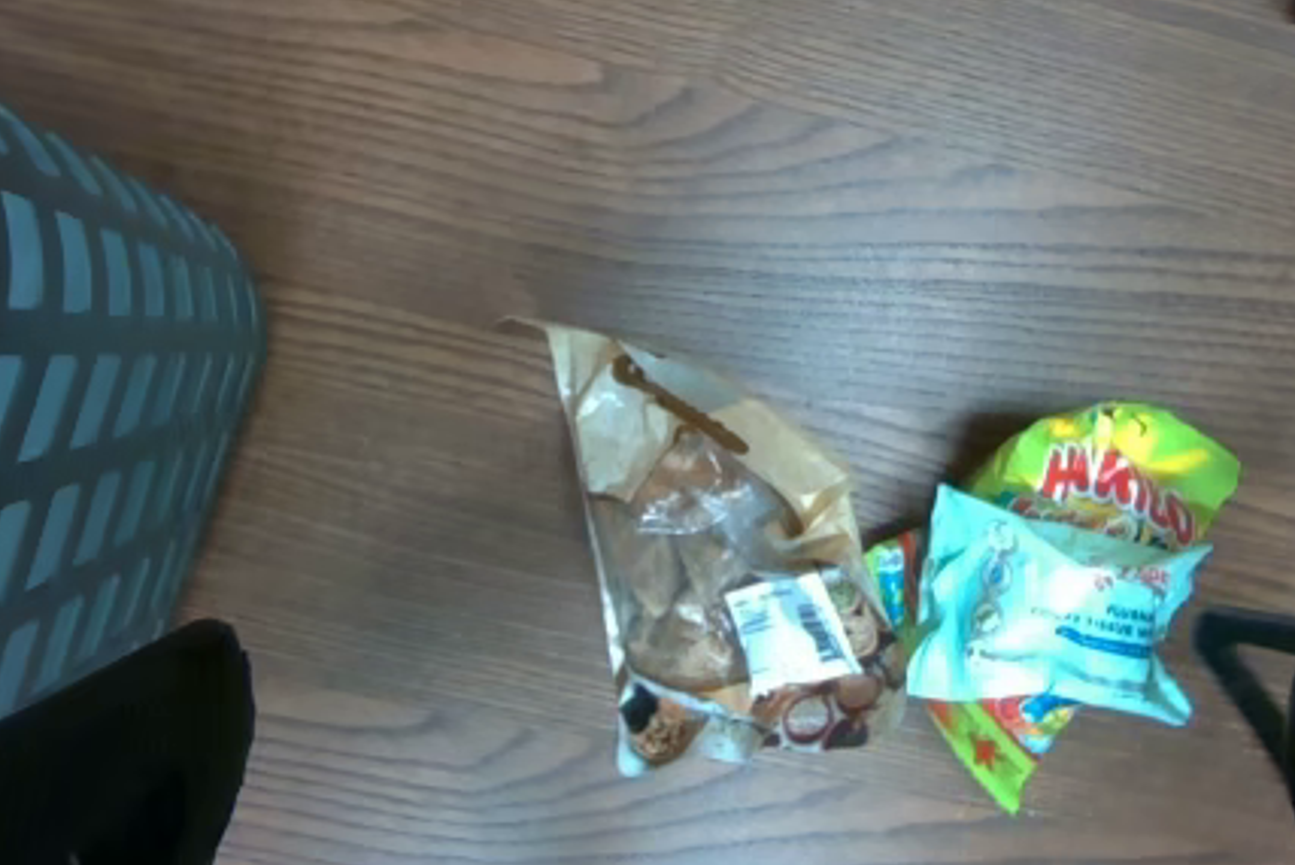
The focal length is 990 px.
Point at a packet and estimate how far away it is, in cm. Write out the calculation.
Location: (747, 629)
Opposite edges: (596, 553), (850, 509)
Size in pixels = sqrt((850 - 596)^2 + (553 - 509)^2) = 258 px
Actual size: about 10.6 cm
Depth = focal length * actual size / size in pixels = 990 * 10.6 / 258 = 40.7 cm
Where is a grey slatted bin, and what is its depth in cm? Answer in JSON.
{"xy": [19, 308], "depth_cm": 21.0}
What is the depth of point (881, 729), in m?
0.418
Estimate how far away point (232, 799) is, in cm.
9.4
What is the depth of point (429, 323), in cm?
41.8
